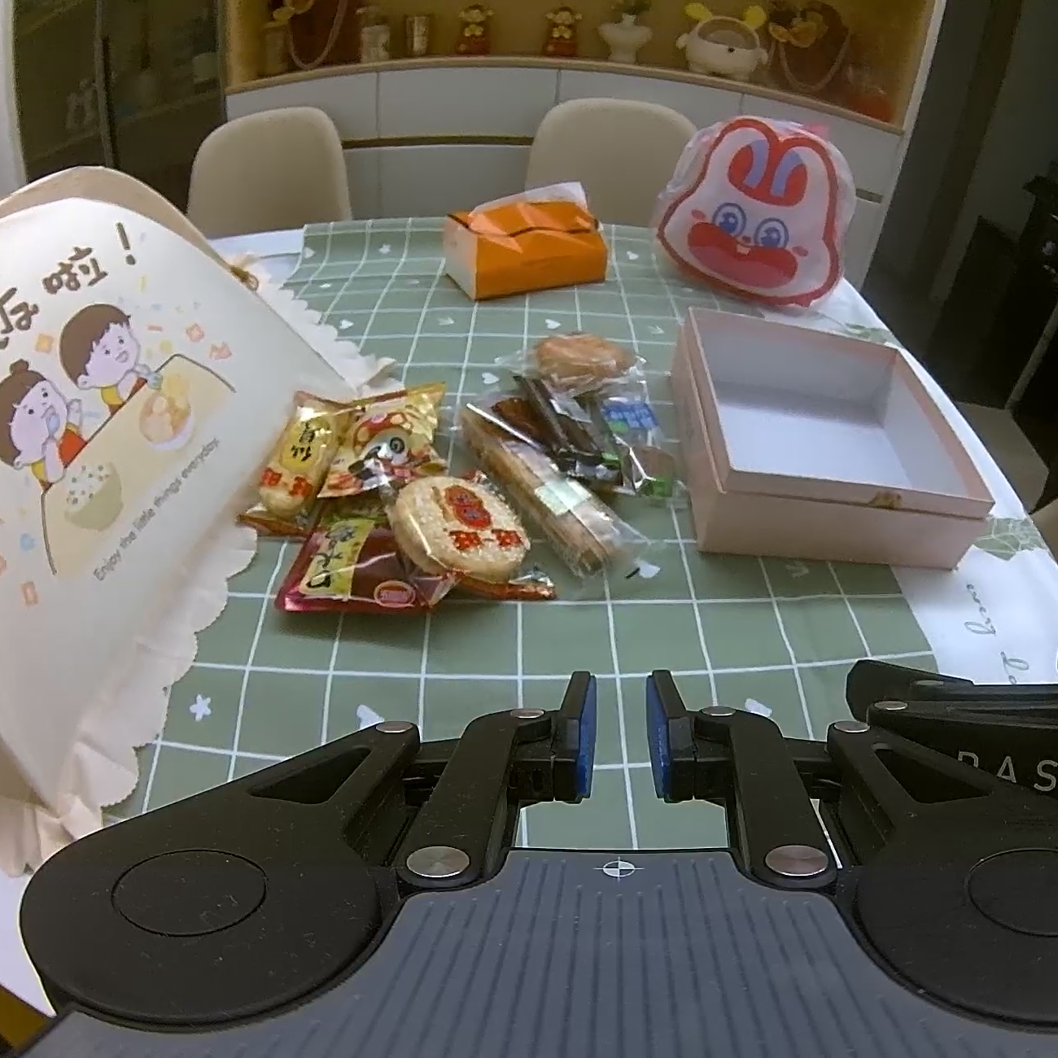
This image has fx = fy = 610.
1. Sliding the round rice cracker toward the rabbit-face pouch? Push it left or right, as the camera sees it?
right
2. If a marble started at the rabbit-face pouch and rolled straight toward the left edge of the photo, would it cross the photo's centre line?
yes
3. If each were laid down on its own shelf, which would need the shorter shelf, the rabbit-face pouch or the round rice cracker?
the round rice cracker
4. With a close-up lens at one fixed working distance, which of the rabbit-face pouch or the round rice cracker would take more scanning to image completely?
the rabbit-face pouch
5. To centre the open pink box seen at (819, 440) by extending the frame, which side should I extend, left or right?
right
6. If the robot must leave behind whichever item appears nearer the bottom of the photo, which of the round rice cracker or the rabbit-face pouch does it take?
the rabbit-face pouch
